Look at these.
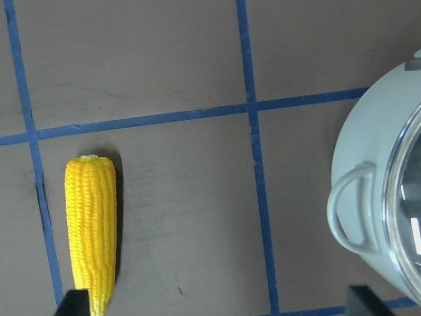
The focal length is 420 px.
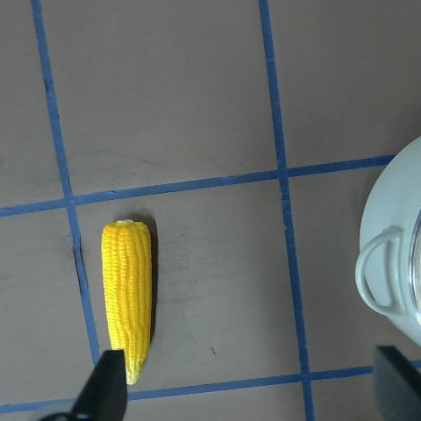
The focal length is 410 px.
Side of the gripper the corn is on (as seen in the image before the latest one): left
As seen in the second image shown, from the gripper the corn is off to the left.
